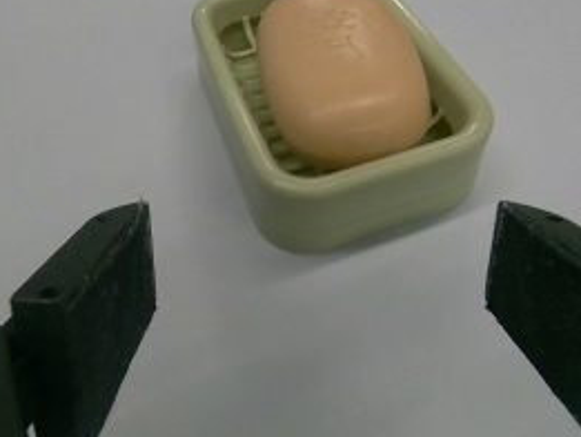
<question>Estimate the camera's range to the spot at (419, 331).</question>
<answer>~15.6 centimetres.</answer>
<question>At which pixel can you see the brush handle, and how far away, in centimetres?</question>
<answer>I can't spot any brush handle.</answer>
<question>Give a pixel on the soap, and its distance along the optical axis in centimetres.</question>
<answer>(343, 61), 16.6 centimetres</answer>
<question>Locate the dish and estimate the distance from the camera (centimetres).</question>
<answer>(355, 206), 15.9 centimetres</answer>
